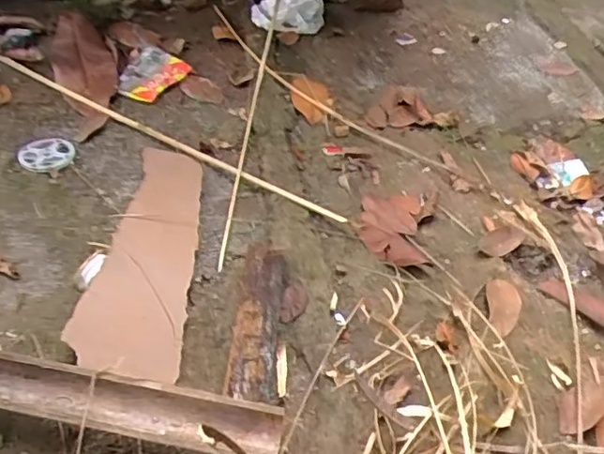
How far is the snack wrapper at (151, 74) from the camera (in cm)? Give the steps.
Endpoints: (130, 56), (180, 81)
True size ≈ 11.7 cm
Size in the image = √((180 - 130)² + (81 - 56)²) = 56 px
Focal length ≈ 590 px
Distance from the camera = focal length · true size / size in the image = 590 · 11.7 / 56 = 123.3 cm
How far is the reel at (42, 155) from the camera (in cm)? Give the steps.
Endpoints: (17, 160), (76, 151)
True size ≈ 10.9 cm
Size in the image = √((76 - 17)² + (160 - 151)²) = 60 px
Distance from the camera = focal length · true size / size in the image = 590 · 10.9 / 60 = 107.2 cm
